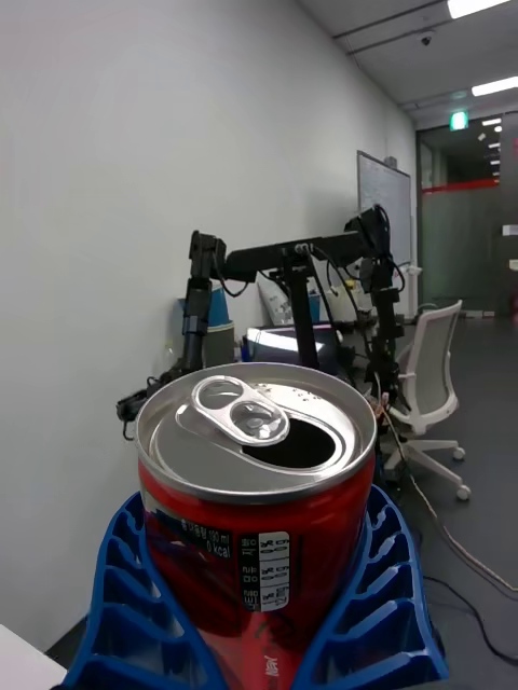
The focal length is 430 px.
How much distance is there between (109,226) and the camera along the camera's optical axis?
1491 millimetres

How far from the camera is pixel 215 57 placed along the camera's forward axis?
1.98m

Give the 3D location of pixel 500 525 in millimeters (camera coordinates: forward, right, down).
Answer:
(1826, 1070, 775)

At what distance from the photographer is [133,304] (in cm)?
159.0

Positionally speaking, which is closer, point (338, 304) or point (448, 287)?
point (338, 304)

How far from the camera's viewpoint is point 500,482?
2131mm

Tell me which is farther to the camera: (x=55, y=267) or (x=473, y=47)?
(x=473, y=47)

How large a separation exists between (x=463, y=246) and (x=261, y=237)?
475.8 cm

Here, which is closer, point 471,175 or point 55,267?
point 55,267

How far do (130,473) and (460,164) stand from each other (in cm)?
620.7

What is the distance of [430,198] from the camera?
615.5 cm

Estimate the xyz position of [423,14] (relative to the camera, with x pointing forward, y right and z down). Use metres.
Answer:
(3.074, 1.239, -2.454)

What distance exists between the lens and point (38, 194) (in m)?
1.26

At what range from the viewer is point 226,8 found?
6.672 ft

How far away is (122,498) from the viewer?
1.56 m

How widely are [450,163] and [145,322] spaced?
232.22 inches

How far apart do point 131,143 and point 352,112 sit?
8.929 ft
